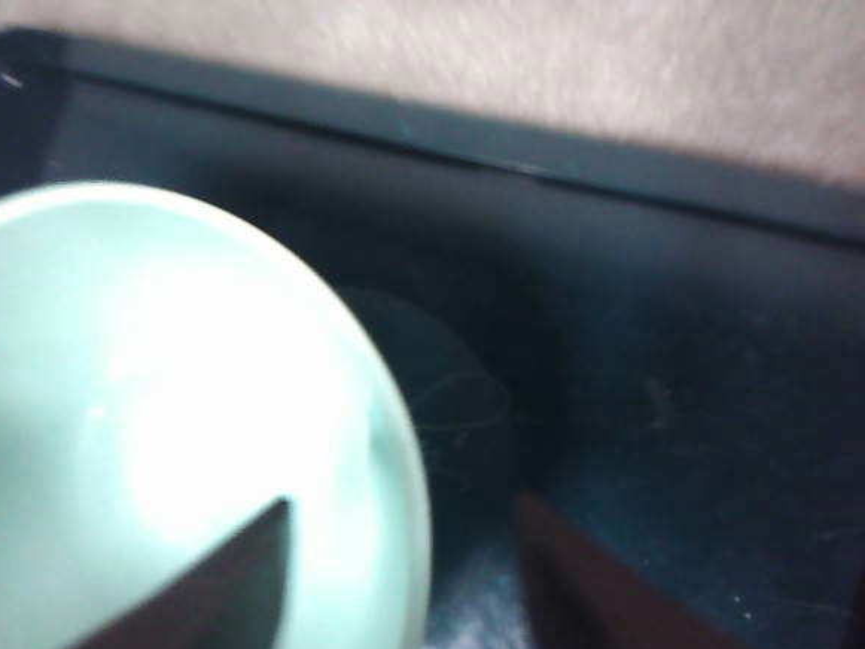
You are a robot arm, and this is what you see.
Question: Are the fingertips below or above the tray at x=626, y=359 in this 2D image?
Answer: Below

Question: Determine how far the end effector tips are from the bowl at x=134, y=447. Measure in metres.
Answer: 0.078 metres

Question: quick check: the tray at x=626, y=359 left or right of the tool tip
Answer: Right

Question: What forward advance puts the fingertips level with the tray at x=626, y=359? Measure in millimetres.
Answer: 30 millimetres

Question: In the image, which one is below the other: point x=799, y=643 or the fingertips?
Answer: Point x=799, y=643

